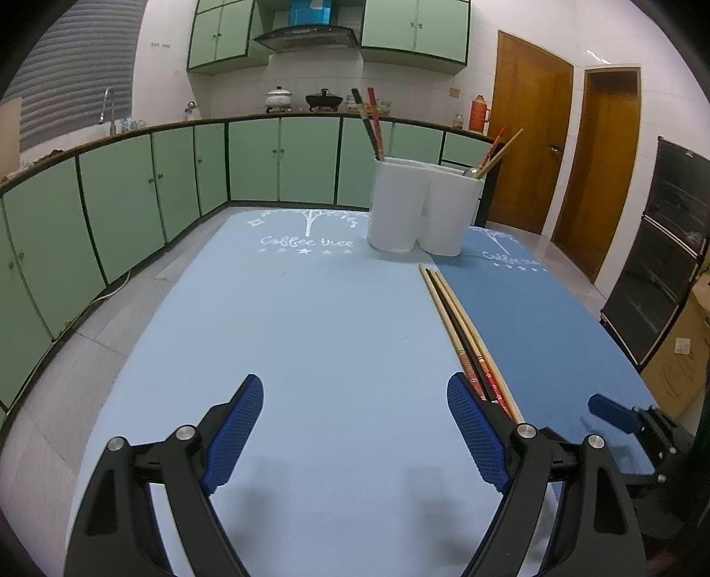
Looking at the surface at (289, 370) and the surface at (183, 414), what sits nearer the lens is the surface at (183, 414).
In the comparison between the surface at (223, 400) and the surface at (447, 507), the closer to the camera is the surface at (447, 507).
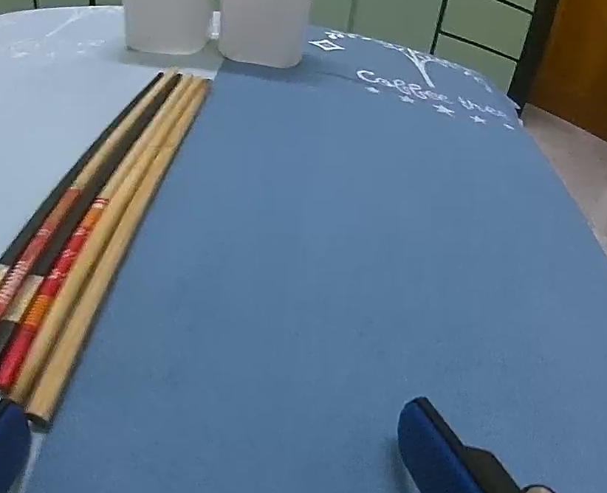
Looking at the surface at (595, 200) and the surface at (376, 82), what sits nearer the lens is the surface at (376, 82).
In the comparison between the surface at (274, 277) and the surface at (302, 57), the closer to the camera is the surface at (274, 277).
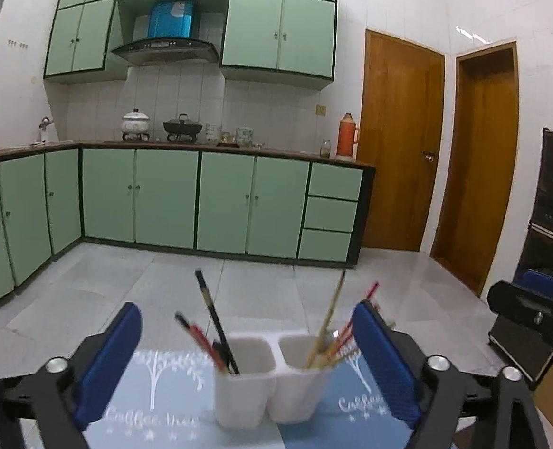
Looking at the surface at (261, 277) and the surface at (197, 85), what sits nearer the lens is the surface at (261, 277).
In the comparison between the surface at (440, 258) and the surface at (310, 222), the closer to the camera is the surface at (310, 222).
